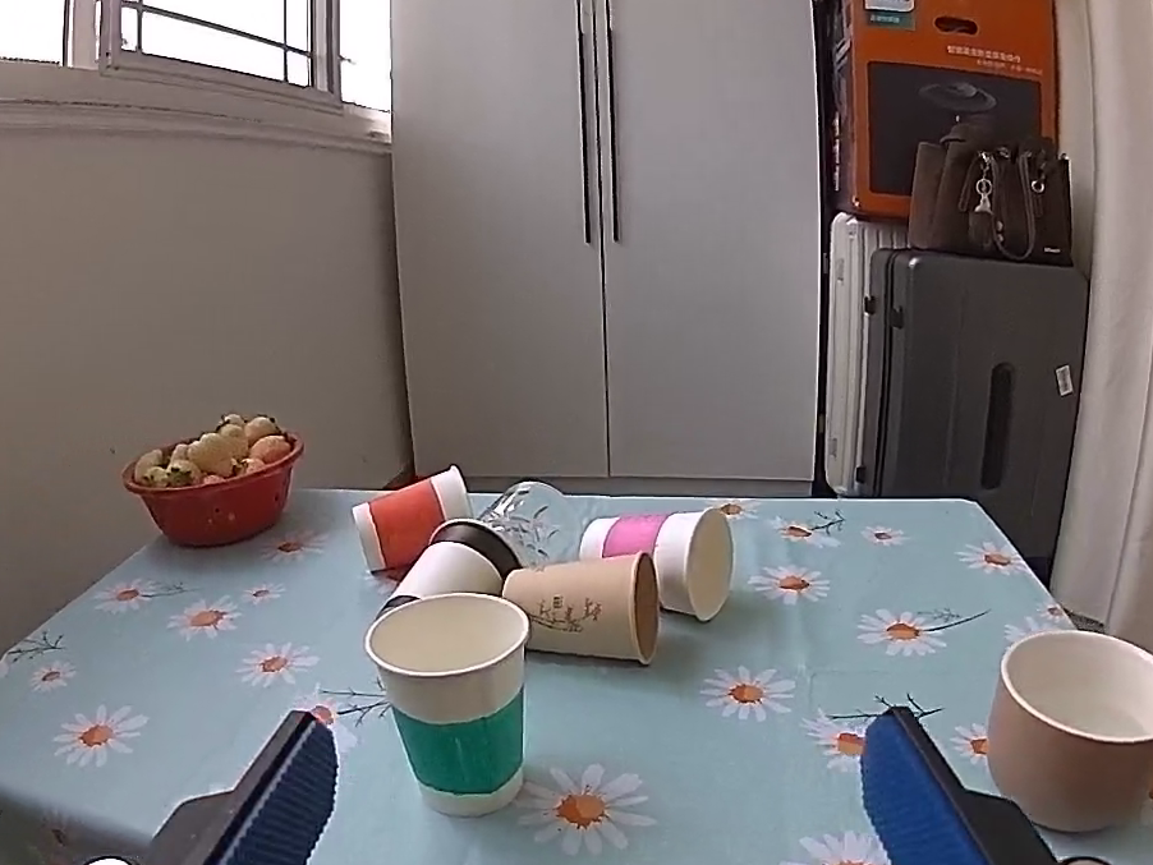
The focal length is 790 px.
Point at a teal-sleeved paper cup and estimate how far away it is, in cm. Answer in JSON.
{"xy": [442, 676], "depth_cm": 32.1}
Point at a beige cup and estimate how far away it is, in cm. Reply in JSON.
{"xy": [1088, 682], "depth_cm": 34.5}
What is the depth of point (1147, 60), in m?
0.856
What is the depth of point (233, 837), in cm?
8.5
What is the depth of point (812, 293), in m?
1.723
